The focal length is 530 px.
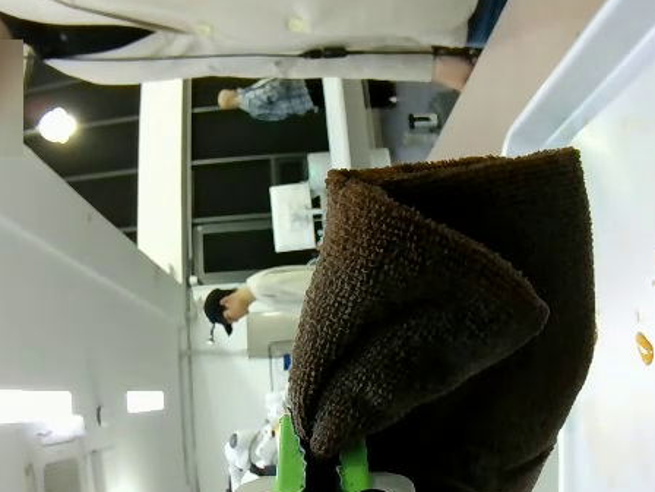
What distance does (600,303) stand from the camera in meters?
0.330

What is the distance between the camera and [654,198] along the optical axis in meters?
0.263

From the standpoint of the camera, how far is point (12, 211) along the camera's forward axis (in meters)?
2.511

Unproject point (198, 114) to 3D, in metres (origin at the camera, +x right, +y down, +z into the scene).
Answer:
(-1.461, -1.511, 5.874)

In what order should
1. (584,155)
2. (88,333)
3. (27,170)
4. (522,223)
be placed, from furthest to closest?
(88,333)
(27,170)
(584,155)
(522,223)

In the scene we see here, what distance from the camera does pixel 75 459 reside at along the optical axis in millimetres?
2777

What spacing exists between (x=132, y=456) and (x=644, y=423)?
401.5 cm

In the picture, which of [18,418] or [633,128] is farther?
[18,418]

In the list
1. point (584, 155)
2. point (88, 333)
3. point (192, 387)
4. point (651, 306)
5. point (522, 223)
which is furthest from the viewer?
point (192, 387)

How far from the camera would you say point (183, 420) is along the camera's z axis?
16.348 feet

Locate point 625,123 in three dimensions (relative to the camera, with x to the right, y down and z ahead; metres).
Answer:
(0.179, -0.076, 0.284)

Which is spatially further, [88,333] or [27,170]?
[88,333]

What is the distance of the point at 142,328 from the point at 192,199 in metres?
2.015

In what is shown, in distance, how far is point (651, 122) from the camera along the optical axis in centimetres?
25.7

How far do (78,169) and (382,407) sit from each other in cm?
597.6

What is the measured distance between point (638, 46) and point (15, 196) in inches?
116.24

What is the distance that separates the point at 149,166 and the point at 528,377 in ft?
18.995

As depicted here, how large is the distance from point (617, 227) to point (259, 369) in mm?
5603

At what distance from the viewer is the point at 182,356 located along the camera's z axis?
5.248 metres

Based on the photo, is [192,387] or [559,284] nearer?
[559,284]

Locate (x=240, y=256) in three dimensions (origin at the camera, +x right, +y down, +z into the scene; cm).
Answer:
(-98.2, 11.9, 598.7)

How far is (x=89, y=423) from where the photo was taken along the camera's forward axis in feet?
10.011

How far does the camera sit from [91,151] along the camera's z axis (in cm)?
541.9
